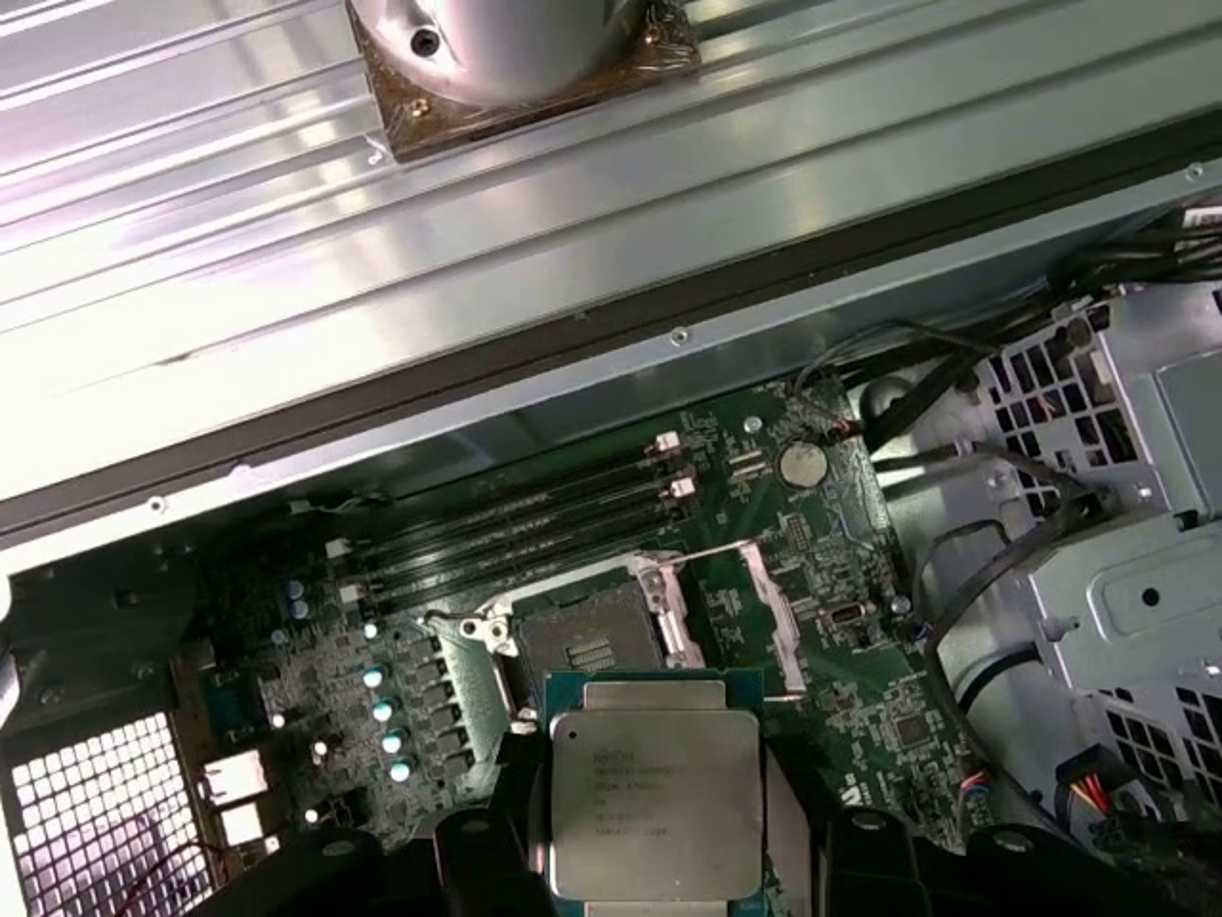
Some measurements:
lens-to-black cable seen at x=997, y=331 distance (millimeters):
321
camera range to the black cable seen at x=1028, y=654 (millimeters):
329
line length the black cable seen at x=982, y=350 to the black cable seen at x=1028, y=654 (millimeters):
135
